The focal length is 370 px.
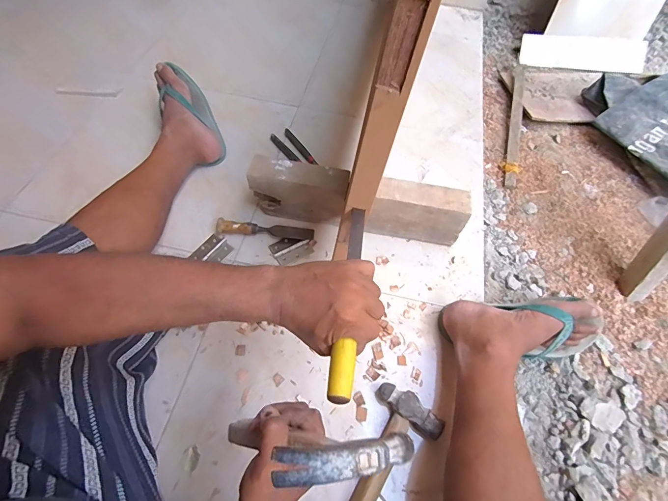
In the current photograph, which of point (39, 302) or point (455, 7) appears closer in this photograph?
point (39, 302)

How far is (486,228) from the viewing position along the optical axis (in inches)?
32.22

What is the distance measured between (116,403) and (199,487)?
17.6cm

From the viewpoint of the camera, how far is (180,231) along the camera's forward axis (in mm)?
739

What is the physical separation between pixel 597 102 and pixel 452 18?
57.5 cm

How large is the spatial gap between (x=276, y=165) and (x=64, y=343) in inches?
18.88

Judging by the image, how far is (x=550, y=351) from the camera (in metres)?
0.64

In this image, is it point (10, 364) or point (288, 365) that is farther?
point (288, 365)

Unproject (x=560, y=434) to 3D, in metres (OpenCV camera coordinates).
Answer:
(0.361, 0.294, 0.582)

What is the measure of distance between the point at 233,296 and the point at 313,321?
0.271 feet

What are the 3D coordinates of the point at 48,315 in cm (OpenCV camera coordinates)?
(-23.3, 5.3, 29.8)

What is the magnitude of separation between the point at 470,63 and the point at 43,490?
134.8 cm

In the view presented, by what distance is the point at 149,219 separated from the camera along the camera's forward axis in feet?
2.19

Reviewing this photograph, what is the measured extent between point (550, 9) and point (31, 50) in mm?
1616

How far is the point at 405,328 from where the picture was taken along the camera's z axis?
0.68 metres

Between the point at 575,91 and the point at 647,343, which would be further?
the point at 575,91

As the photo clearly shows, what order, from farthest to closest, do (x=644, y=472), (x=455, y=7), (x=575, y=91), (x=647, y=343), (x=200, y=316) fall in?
(x=455, y=7)
(x=575, y=91)
(x=647, y=343)
(x=644, y=472)
(x=200, y=316)

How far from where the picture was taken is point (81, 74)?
1013 mm

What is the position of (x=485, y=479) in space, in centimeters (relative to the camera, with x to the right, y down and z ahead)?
(18.0, 27.2, 43.5)

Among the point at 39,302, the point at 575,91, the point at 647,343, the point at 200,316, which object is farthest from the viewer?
the point at 575,91

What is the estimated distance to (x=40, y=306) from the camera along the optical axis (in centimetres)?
29.4

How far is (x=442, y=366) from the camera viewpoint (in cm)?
63.8

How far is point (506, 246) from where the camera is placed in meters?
0.81
